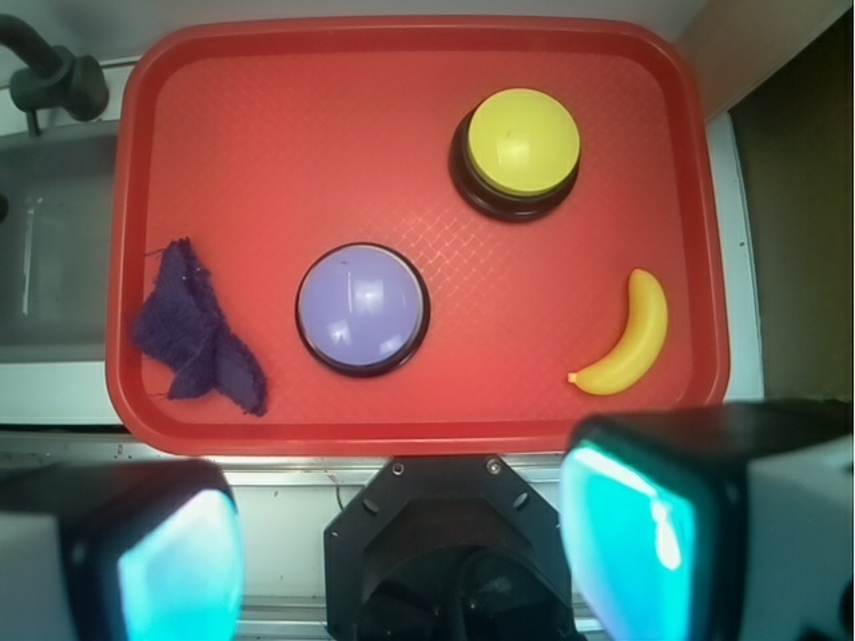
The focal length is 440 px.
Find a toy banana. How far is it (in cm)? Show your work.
Pixel: (627, 337)
Edge pixels: (595, 394), (662, 286)
Apparent size = √((662 − 595)² + (394 − 286)²) = 127 px
Real size ≈ 8.6 cm
Distance = focal length × real size ÷ apparent size = 440 × 8.6 ÷ 127 = 29.8 cm
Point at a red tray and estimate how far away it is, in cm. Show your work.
Pixel: (269, 120)
Edge pixels: (112, 237), (716, 237)
Apparent size = 716 − 112 = 604 px
Real size ≈ 40.9 cm
Distance = focal length × real size ÷ apparent size = 440 × 40.9 ÷ 604 = 29.8 cm
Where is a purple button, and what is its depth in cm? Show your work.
Pixel: (361, 303)
Edge pixels: (362, 245), (362, 374)
Apparent size = 374 − 245 = 129 px
Real size ≈ 7.8 cm
Distance = focal length × real size ÷ apparent size = 440 × 7.8 ÷ 129 = 26.6 cm
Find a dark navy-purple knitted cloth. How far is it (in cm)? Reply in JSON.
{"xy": [194, 334], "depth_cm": 27.5}
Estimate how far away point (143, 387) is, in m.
0.29
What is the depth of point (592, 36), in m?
0.30
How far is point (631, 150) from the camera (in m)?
0.30
